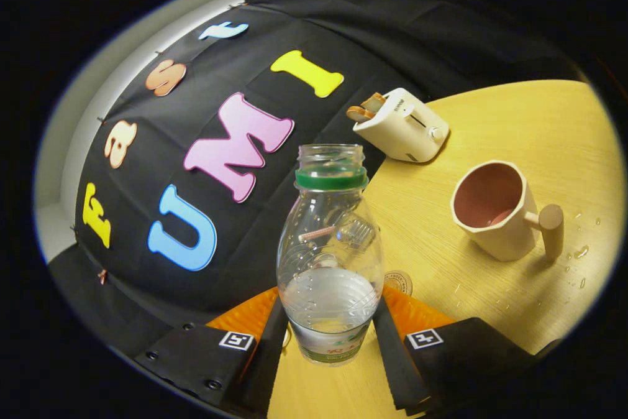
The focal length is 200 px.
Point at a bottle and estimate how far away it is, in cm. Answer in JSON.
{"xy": [330, 251], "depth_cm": 9.0}
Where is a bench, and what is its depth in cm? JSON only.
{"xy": [489, 294], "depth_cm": 15.0}
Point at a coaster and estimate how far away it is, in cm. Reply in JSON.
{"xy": [397, 281], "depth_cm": 30.3}
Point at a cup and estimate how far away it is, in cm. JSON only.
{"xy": [499, 211], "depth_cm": 18.4}
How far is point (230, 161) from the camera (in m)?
0.612
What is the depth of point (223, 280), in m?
0.647
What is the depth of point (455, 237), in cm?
25.5
